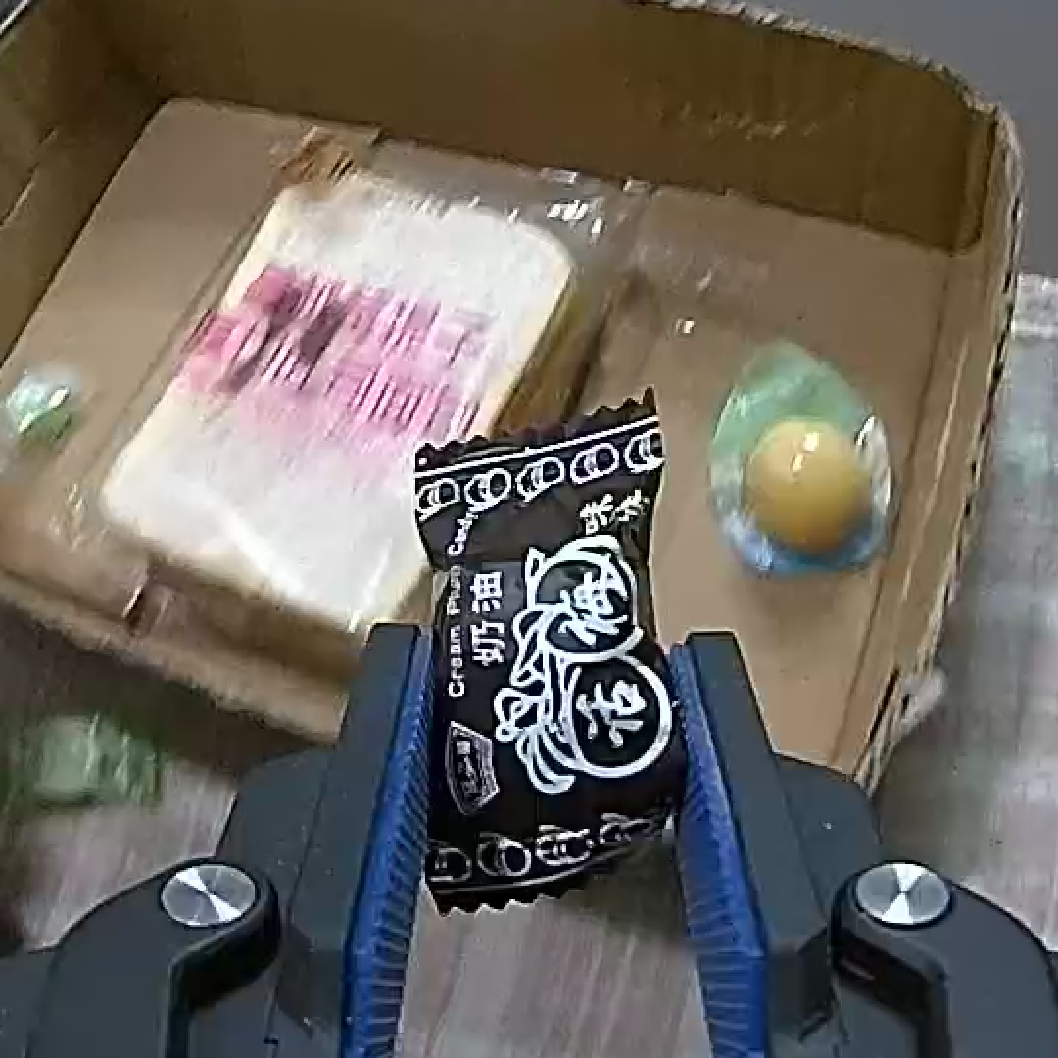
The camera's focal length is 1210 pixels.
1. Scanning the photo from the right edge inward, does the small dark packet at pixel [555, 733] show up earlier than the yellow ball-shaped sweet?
No.
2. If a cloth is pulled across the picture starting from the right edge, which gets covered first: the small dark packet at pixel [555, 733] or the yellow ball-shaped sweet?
The yellow ball-shaped sweet.
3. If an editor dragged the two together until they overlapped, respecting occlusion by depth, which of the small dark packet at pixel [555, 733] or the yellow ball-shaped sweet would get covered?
The yellow ball-shaped sweet.
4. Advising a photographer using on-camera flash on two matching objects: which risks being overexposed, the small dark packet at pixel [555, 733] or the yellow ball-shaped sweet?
The small dark packet.
